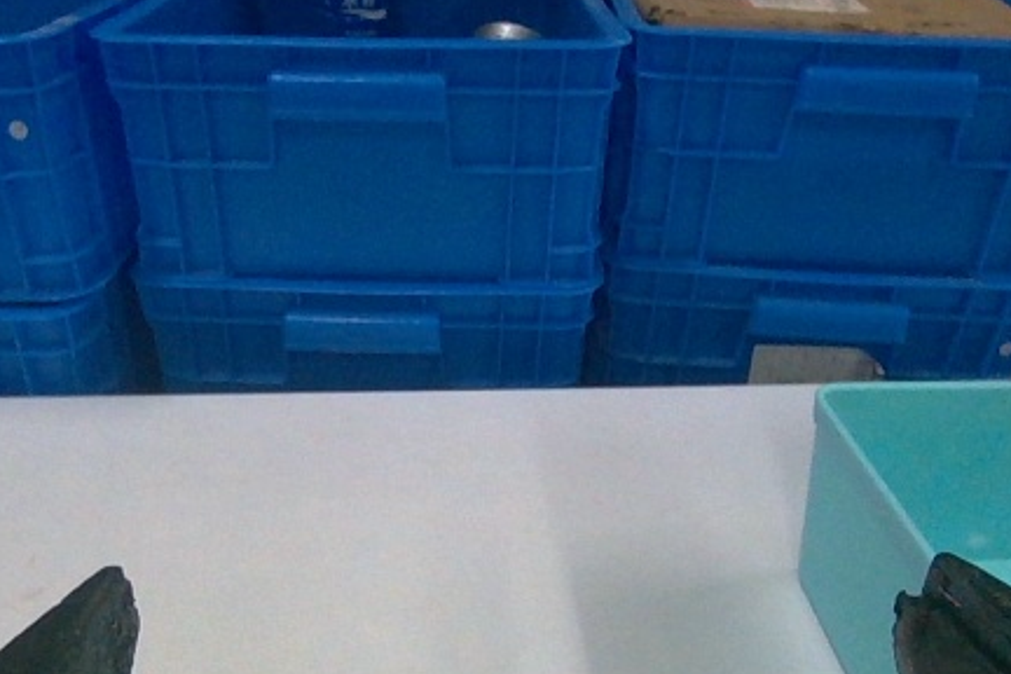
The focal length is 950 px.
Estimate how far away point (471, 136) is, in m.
0.572
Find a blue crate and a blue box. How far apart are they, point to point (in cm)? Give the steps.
Blue crate: at (413, 155), depth ≈ 57.8 cm
Blue box: at (782, 150), depth ≈ 60.9 cm
Offset in the image plane ≈ 23.7 cm
Depth offset = 60.9 - 57.8 = 3.1 cm
Straight-line distance = √(offset in the image plane² + depth offset²) = √(23.7² + 3.1²) = 23.9 cm
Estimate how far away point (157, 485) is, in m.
0.522
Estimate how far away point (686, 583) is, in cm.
45.4
